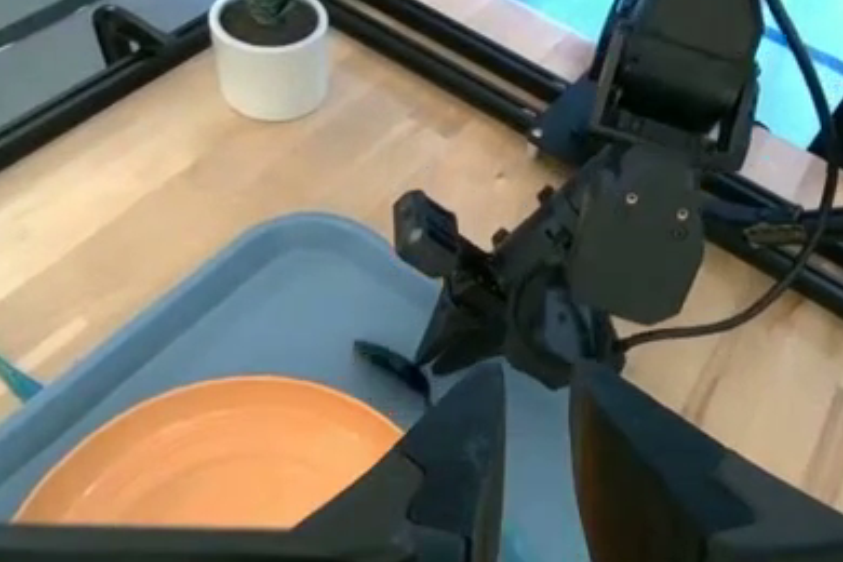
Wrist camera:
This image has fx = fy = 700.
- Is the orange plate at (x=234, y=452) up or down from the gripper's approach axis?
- Down.
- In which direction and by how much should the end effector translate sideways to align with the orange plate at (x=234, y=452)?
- Left by 15.3 cm.
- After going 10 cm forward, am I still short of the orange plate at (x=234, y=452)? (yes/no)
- Yes.
